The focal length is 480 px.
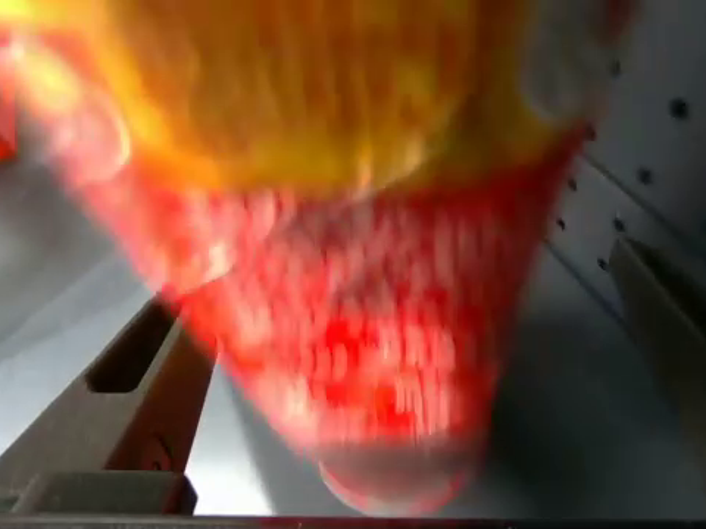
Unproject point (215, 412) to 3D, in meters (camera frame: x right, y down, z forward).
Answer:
(-0.057, 0.062, 0.208)

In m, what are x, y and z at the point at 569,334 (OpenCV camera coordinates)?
(0.094, 0.030, 0.200)

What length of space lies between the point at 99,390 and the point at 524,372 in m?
0.16

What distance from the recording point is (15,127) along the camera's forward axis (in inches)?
13.19

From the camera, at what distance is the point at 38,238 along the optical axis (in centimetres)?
27.7

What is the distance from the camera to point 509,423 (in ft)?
0.61

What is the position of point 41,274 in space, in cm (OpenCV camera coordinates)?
(-16.0, 0.5, 26.2)

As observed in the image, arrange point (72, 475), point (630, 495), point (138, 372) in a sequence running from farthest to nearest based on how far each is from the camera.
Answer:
1. point (630, 495)
2. point (138, 372)
3. point (72, 475)

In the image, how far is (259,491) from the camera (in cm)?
18.7

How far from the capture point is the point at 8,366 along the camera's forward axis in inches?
9.13

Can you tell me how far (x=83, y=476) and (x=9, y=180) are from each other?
30.7cm

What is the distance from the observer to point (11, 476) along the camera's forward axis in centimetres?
6.8

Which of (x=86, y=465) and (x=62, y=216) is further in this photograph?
(x=62, y=216)

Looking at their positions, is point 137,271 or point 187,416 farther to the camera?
point 137,271

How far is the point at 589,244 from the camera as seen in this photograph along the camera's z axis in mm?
188

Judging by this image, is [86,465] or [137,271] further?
[137,271]

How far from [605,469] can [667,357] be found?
0.334 ft

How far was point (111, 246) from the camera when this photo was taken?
26.8 centimetres

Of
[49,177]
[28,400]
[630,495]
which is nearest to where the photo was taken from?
[630,495]

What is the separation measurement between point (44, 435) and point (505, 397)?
6.35 inches

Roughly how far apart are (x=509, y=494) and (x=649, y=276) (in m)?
0.11

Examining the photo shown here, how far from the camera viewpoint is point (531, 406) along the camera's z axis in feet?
0.62
